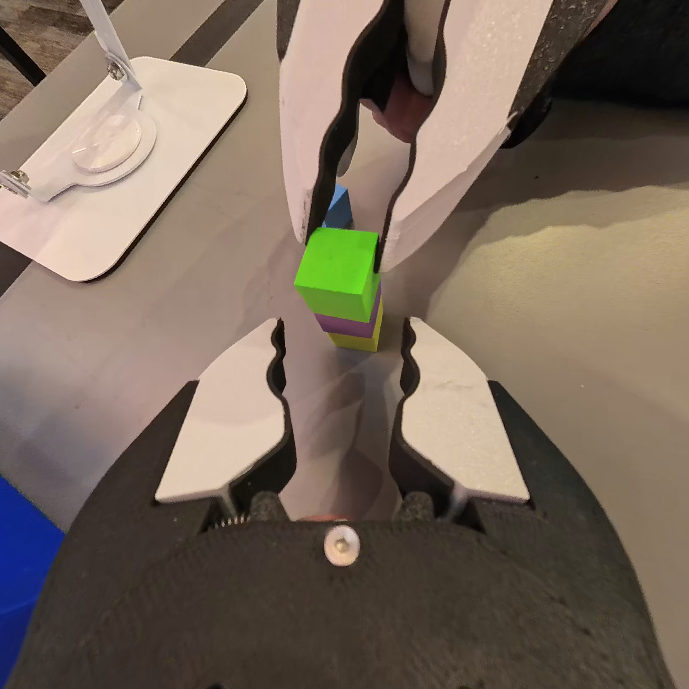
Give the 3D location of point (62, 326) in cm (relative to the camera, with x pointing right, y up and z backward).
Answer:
(-20.2, 1.3, -20.7)

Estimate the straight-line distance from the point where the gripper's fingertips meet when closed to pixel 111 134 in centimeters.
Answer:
28.2

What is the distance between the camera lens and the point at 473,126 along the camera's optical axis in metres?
0.086

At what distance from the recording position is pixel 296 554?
0.157 ft

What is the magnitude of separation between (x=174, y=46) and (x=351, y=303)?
15.37 inches

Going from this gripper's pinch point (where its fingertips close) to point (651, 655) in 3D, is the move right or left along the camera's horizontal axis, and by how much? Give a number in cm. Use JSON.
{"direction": "right", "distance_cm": 4.4}

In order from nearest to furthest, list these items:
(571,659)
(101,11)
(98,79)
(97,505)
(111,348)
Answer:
(571,659)
(97,505)
(111,348)
(101,11)
(98,79)

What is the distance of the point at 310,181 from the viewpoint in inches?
3.81

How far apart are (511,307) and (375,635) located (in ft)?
0.547

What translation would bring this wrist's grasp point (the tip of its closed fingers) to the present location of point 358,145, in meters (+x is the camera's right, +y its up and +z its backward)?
(0.011, 0.141, -0.077)

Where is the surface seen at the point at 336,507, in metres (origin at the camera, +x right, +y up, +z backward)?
(-0.004, -0.083, -0.147)

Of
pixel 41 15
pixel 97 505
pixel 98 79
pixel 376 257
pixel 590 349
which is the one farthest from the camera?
pixel 41 15

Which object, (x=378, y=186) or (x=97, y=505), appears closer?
(x=97, y=505)

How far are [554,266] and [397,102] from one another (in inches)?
4.85

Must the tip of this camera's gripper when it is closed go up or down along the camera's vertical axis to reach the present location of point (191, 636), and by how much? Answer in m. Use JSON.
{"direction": "down", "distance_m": 0.051}

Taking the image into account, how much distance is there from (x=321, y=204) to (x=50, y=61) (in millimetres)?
2955

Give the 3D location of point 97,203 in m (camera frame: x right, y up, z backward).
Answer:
(-0.201, 0.115, -0.235)

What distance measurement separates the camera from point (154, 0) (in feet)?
1.087

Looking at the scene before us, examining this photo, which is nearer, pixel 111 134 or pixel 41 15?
pixel 111 134

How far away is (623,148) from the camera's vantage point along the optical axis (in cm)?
18.5

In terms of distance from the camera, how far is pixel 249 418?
7.7 centimetres

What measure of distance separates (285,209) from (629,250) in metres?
0.216

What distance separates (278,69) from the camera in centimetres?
26.1

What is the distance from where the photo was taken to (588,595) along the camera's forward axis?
0.047 m

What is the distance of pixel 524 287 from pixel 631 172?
0.345 ft

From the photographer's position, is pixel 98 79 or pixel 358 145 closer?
pixel 358 145

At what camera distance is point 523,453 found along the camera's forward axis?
6.8cm
